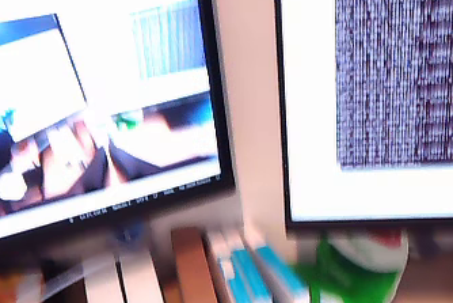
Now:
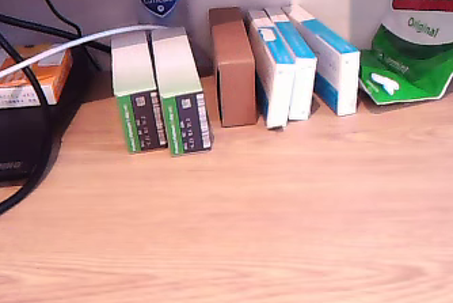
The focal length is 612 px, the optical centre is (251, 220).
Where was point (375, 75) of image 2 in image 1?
[323, 298]
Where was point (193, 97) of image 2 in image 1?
out of view
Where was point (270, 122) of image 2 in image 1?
out of view
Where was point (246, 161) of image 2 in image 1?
out of view
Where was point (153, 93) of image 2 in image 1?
out of view
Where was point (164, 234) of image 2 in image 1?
out of view
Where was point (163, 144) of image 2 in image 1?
out of view
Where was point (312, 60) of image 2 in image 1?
out of view
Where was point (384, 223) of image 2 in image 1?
out of view
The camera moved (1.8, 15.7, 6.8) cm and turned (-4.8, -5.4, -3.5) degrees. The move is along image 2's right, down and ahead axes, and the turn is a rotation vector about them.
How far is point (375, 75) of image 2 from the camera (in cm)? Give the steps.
Match in image 1: (323, 298)
Lens distortion: small
Corrected for the turn = (323, 298) rotated by (4.8, 5.4, 3.5) degrees = (378, 253)
Parallax in y = 253 - 75 = 178 px
Pixels from centre = 253 - 220 = 33 px
Depth = (focal length * move down - pixels from centre * move ahead) / parallax = (612 * 15.7 - 33 * 6.8) / 178 = (9608.4 - 224.4) / 178 = 9384 / 178 = 52.7 cm
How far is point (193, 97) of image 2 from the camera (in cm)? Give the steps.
Match in image 1: out of view, so can't triangulate
Depth ≈ 44.4 cm
